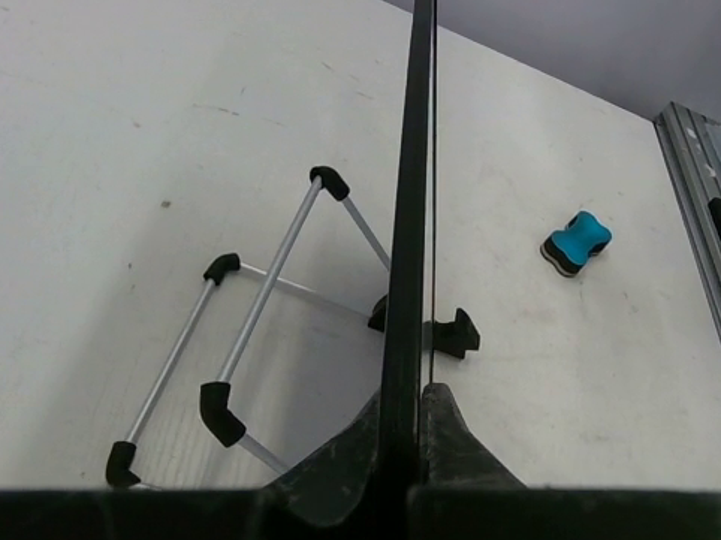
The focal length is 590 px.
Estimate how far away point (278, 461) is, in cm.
30.8
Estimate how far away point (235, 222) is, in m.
0.40
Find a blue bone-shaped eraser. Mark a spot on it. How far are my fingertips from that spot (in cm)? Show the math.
Where the fingertips would meet: pixel (416, 394), depth: about 14.9 cm
Blue bone-shaped eraser: pixel (584, 240), depth: about 51.4 cm
Ahead = object depth - fingertip depth = 51.4 - 14.9 = 36.5 cm
Right of the fingertips: about 13.3 cm
Down from the fingertips: about -9.4 cm
Distance = sqrt(ahead^2 + right^2 + down^2) = sqrt(36.5^2 + 13.3^2 + (-9.4)^2) = 40.0 cm
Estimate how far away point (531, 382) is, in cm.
42.5
